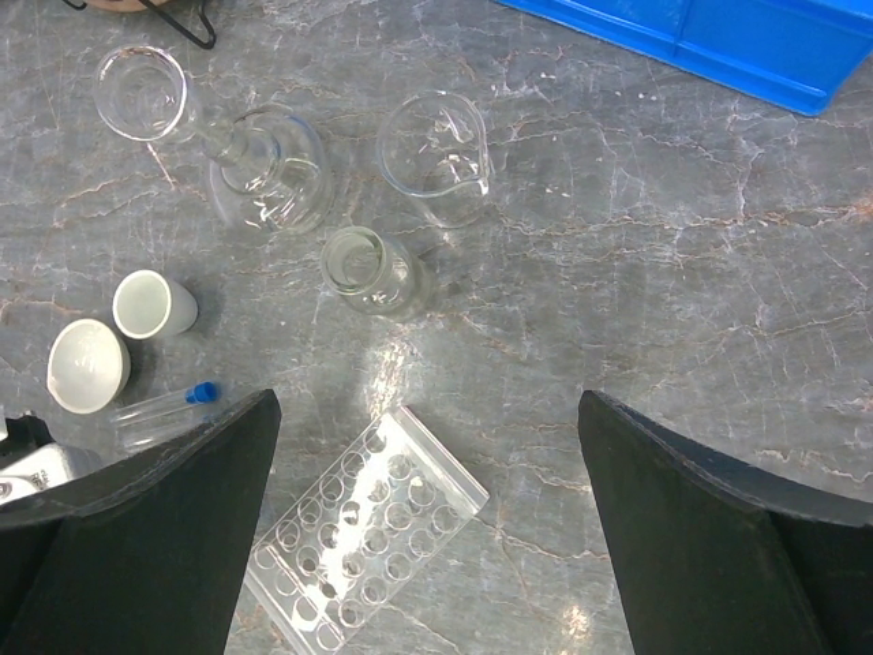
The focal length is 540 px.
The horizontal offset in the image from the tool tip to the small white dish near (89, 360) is 24.2 centimetres to the left.
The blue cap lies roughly 25.6 centimetres from the fingertips.
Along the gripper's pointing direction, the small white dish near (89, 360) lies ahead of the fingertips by 14.7 centimetres.
